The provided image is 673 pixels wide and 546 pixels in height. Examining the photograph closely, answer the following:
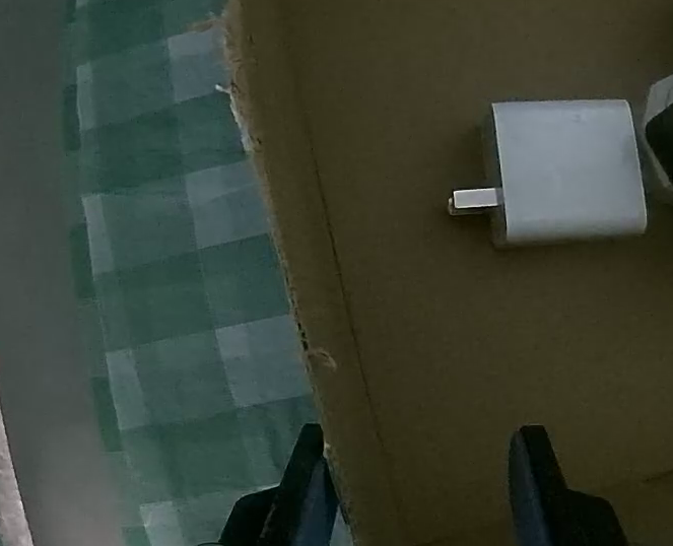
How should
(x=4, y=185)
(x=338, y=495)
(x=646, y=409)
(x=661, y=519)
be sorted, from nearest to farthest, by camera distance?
1. (x=338, y=495)
2. (x=661, y=519)
3. (x=646, y=409)
4. (x=4, y=185)

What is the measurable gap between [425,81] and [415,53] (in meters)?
0.013

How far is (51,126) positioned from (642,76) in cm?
24.1

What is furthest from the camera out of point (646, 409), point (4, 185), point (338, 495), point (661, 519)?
point (4, 185)

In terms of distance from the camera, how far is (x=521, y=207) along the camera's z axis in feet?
0.634

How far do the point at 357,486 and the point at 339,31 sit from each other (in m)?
0.174

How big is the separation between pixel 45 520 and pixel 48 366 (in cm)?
6.3

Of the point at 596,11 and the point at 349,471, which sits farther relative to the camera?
the point at 596,11

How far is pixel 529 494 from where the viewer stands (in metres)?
0.092

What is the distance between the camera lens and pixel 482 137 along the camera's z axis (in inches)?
8.17

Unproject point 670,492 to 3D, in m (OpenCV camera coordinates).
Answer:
(0.113, 0.077, 0.183)

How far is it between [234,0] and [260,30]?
2.7 cm

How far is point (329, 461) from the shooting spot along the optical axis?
107 mm

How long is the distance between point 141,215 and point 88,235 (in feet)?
0.078

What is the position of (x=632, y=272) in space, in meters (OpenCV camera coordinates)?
(0.109, 0.000, 0.213)

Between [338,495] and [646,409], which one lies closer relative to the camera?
[338,495]

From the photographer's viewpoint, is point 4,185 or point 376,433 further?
point 4,185

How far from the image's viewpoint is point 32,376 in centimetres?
22.7

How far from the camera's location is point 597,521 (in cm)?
8.1

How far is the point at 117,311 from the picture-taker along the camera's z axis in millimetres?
226

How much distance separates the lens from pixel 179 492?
220 mm

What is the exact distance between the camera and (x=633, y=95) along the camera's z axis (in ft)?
0.718

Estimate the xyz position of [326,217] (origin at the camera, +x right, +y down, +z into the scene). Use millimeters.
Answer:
(-4, -19, 220)
